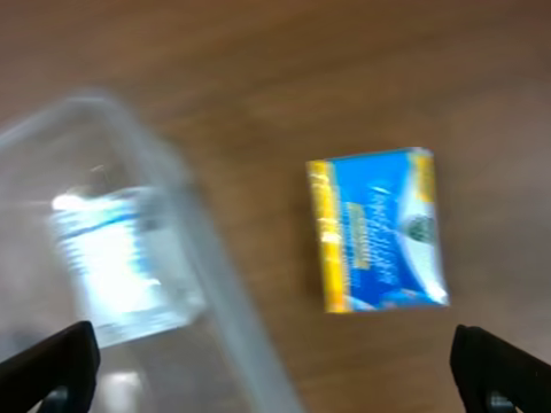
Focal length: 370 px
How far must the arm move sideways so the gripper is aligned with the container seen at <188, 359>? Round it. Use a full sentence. The off-center distance of the container seen at <188, 359> from the gripper centerline is 8cm left.
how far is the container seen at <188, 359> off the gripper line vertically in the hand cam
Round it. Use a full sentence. Relative to where the jaws point in the wrist view, the container seen at <188, 359> is 17cm down.
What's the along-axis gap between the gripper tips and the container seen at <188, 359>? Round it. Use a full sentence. The along-axis distance from the fingertips to the container seen at <188, 359> works out to 15cm.
